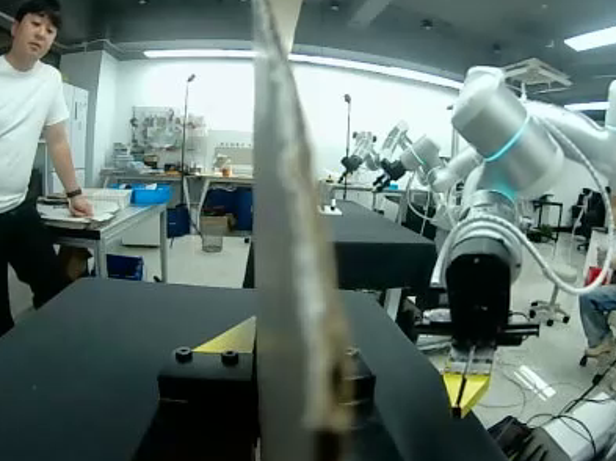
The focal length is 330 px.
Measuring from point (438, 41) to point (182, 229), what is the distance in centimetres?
461.7

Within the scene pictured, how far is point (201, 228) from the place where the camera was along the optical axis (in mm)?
3715

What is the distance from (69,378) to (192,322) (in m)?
0.251

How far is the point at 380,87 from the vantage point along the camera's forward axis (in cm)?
475.6

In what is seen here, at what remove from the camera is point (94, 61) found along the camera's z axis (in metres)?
3.268

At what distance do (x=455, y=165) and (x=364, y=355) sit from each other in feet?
3.732

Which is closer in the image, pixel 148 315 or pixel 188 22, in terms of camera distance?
pixel 148 315

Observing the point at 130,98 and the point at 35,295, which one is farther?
the point at 130,98

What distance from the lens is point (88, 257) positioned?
1685 mm

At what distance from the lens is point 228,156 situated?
4.442 meters

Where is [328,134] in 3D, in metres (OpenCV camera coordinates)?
(0.317, -1.401, 4.684)

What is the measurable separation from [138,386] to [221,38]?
4409mm

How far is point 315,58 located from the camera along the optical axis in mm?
4364

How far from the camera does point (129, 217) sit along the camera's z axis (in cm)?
140.9

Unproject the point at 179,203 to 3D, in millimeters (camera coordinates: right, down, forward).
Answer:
(-1706, -354, 4151)

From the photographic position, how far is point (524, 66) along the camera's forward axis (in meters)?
3.049

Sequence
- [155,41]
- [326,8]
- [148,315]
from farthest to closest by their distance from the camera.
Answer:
[326,8] → [155,41] → [148,315]

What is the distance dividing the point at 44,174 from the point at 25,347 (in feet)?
11.185

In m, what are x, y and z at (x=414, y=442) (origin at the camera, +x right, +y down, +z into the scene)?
(0.130, 0.245, 0.309)

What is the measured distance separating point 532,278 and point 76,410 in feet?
12.760

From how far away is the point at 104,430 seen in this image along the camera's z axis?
0.264 metres

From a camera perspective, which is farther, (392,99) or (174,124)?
(392,99)

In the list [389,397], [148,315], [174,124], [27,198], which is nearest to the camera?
[389,397]
